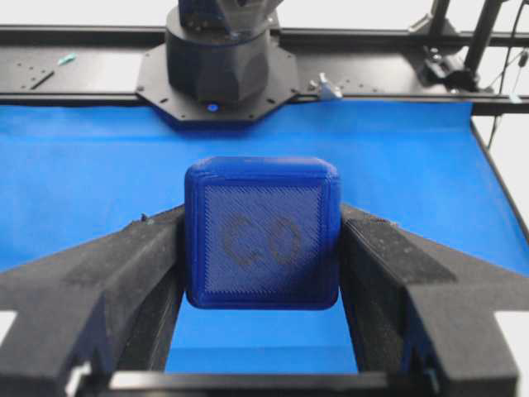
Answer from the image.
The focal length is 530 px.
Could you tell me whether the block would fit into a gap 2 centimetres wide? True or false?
false
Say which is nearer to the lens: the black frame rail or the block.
the block
